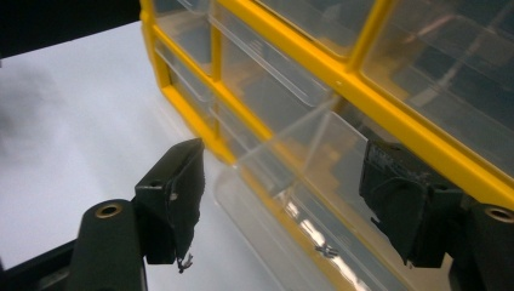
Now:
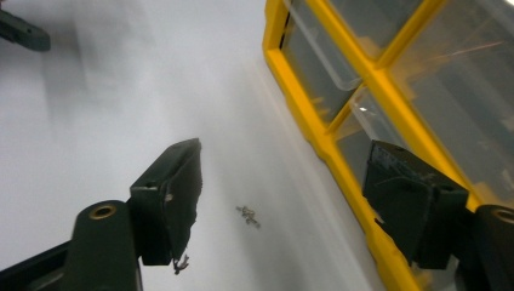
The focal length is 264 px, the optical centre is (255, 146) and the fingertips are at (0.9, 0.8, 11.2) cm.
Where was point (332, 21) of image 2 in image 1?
[183, 56]
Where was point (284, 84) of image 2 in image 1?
[179, 111]
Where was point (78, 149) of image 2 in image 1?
[4, 204]
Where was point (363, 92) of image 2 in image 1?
[215, 100]
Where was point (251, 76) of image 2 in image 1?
[155, 112]
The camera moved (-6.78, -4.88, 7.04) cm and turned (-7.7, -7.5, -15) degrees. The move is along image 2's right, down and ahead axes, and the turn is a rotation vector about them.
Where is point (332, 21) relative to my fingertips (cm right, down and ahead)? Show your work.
Match in image 1: (183, 56)
Lens distortion: small
Corrected for the turn = (183, 56) rotated by (7.7, 7.5, 15) degrees = (247, 5)
Disparity in x = 247 − 332 = -85 px
Pixels from centre = 247 − 255 = -8 px
Depth = (focal length × move right − pixels from centre × move ahead) ÷ disparity = (264 × (-6.78) − (-8) × 7.04) ÷ (-85) = (-1789.92 − (-56.32)) ÷ (-85) = -1733.6 ÷ (-85) = 20.4 cm
Right of the camera = (x − centre x) × depth ÷ focal length = (332 − 255) × 20.4 ÷ 264 = 6.0 cm
Down from the camera = (y − centre y) × depth ÷ focal length = (21 − 146) × 20.4 ÷ 264 = -9.7 cm
From the fingertips = (right, down, depth) − fingertips = (6.0, -9.7, 20.4) − (0.9, 0.8, 11.2) = (5.1, -10.5, 9.2) cm
Between the fingers? no
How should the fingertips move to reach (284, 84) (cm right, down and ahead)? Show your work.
Match in image 1: (179, 111)
Lens distortion: small
Corrected for the turn = (179, 111) rotated by (7.7, 7.5, 15) degrees = (229, 61)
Disparity in x = 229 − 284 = -55 px
Pixels from centre = 229 − 255 = -26 px
Depth = (focal length × move right − pixels from centre × move ahead) ÷ disparity = (264 × (-6.78) − (-26) × 7.04) ÷ (-55) = (-1789.92 − (-183.04)) ÷ (-55) = -1606.88 ÷ (-55) = 29.2 cm
Right of the camera = (x − centre x) × depth ÷ focal length = (284 − 255) × 29.2 ÷ 264 = 3.2 cm
Down from the camera = (y − centre y) × depth ÷ focal length = (84 − 146) × 29.2 ÷ 264 = -6.9 cm
From the fingertips = (right, down, depth) − fingertips = (3.2, -6.9, 29.2) − (0.9, 0.8, 11.2) = (2.3, -7.7, 18.0) cm
Between the fingers? no
